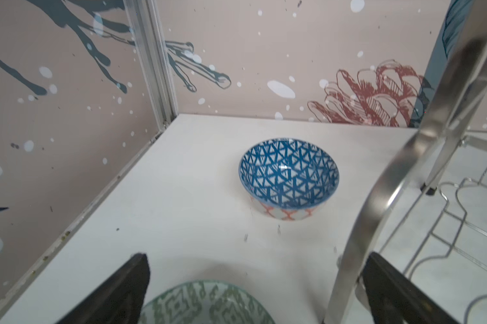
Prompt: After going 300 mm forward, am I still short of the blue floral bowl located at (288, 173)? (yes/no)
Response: no

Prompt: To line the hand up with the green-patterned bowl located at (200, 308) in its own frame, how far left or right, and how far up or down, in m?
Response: left by 0.039 m, down by 0.091 m

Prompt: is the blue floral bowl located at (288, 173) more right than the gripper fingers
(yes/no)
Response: yes

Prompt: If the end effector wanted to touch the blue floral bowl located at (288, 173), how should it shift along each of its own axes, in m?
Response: right by 0.051 m, down by 0.092 m, forward by 0.192 m

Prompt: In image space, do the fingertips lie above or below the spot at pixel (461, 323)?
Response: above

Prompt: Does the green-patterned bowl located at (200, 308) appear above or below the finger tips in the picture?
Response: below

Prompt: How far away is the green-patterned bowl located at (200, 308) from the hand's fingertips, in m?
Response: 0.104 m

